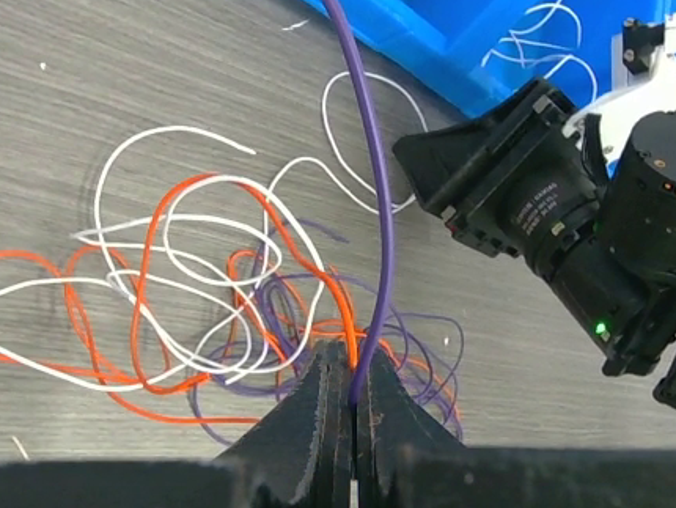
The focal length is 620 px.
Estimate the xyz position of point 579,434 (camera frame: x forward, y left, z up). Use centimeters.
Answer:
(53.3, -21.6, -16.1)

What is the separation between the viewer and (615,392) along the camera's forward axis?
0.575 m

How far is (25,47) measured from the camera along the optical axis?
30.6 cm

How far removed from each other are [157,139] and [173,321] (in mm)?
98

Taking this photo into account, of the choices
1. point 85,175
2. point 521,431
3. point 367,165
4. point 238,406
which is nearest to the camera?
point 85,175

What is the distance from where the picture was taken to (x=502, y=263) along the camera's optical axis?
0.496 meters

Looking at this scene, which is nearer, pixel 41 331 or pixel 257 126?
pixel 41 331

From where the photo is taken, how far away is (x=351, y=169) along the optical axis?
0.415 metres

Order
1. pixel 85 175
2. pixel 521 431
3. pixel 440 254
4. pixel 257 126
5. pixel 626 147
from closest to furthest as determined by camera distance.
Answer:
pixel 626 147, pixel 85 175, pixel 257 126, pixel 440 254, pixel 521 431

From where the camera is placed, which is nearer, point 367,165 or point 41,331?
point 41,331

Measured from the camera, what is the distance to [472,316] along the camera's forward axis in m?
0.469

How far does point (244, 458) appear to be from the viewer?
7.8 cm

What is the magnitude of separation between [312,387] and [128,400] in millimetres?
231

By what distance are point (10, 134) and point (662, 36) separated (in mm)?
329

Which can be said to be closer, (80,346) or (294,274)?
(80,346)

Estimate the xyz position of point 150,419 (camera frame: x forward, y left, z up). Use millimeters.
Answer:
(316, 96, -85)

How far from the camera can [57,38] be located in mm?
315

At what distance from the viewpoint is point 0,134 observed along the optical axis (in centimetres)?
29.4

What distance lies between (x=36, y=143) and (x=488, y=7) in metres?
0.268

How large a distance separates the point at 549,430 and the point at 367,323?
21.5 cm

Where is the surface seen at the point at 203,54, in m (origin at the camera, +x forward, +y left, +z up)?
(0.362, 0.076, 0.114)

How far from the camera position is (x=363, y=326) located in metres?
0.406

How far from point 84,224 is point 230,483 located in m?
0.304
